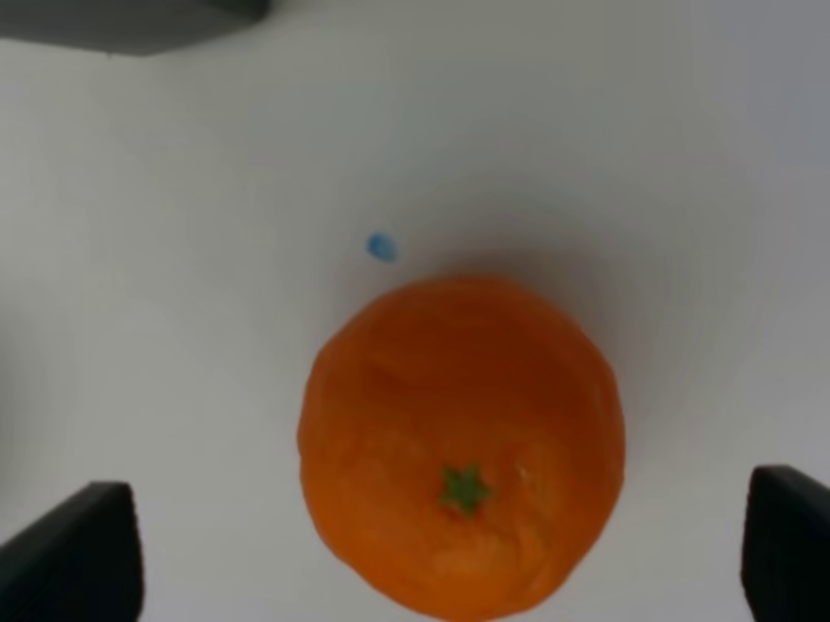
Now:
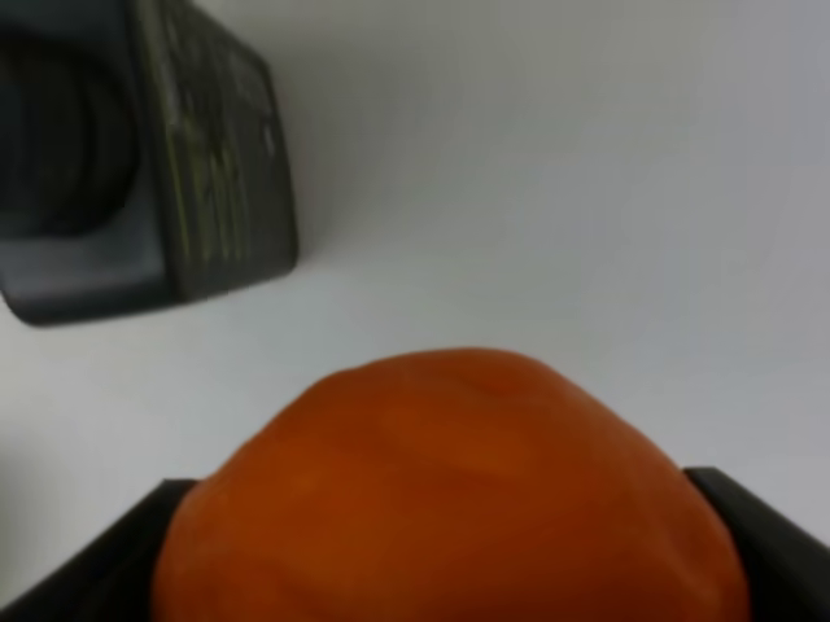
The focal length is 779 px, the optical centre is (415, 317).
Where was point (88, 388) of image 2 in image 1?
[49, 228]
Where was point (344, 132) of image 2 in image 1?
out of view
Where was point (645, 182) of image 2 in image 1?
out of view
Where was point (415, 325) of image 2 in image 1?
[455, 106]
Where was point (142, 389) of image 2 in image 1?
[115, 224]
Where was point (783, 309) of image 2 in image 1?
out of view
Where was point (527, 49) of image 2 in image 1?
out of view
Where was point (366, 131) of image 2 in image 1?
out of view
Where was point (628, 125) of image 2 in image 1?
out of view
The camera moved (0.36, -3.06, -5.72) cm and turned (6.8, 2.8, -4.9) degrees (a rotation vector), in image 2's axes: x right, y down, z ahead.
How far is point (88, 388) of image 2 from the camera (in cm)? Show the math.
Same point in image 1: (49, 228)
Lens distortion: small
Corrected for the turn = (49, 228) rotated by (-6.8, -2.8, 4.9) degrees = (10, 287)
Shift in y = 287 - 388 = -101 px
Pixels from centre = 287 - 317 = -30 px
Depth = (focal length · move down - pixels from centre · move ahead) / shift = (779 · (-3.06) - (-30) · (-5.72)) / (-101) = (-2383.74 - 171.6) / (-101) = -2555.34 / (-101) = 25.3 cm
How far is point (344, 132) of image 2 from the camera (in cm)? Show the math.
Same point in image 1: out of view, so can't triangulate
Depth by eye ≈ 24.6 cm
